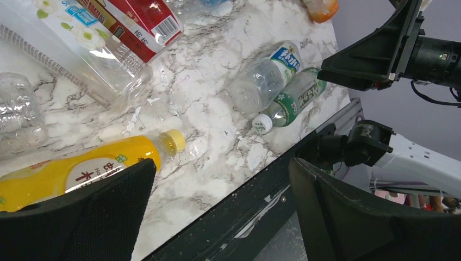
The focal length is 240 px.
How big is the gap between the gripper tips and the marble at (185, 103) (cm)? The straight-line distance between the gripper tips and the marble at (185, 103) is 20.6 centimetres.
Quick check: fingertips to the yellow bottle at (55, 176), along the approach axis, how far (cm)? Along where the gripper points, the separation between its tips and the yellow bottle at (55, 176) is 1.2 centimetres.
By how much, and which way, is the yellow bottle at (55, 176) off to the side of the gripper (cm)? Relative to the jaws, the side-to-side position of the yellow bottle at (55, 176) is 13.3 centimetres to the left.
